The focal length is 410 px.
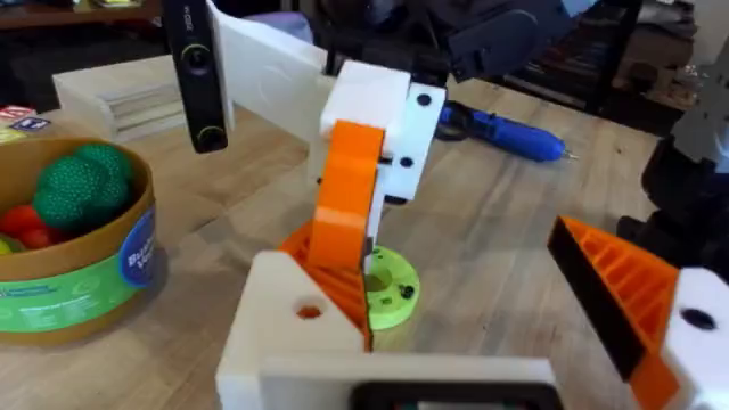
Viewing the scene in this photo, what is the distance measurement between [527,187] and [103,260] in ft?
1.683

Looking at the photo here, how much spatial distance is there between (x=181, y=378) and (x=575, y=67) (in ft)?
5.569

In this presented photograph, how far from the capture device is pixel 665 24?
4.880ft

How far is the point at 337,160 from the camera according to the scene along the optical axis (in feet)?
0.494

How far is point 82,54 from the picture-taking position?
8.863ft

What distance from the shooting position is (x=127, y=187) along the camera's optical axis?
32.2 cm

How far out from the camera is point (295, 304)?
0.368 feet

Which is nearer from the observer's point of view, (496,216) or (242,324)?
(242,324)

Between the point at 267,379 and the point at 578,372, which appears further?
the point at 578,372

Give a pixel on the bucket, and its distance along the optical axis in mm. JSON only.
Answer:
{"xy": [68, 253], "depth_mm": 249}

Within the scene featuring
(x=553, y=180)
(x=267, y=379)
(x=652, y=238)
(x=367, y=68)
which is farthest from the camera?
(x=553, y=180)

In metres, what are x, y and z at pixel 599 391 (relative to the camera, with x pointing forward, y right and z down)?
(0.335, 0.192, 0.147)

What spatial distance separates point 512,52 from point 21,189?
38.7cm

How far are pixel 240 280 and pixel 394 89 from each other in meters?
0.258

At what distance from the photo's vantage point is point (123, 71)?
57.6 centimetres

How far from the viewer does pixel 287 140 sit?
1.952 ft

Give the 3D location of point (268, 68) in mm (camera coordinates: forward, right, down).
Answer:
(256, -58, -86)

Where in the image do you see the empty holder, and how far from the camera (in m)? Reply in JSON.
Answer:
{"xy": [393, 306], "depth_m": 0.352}

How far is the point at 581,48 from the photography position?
1529 mm
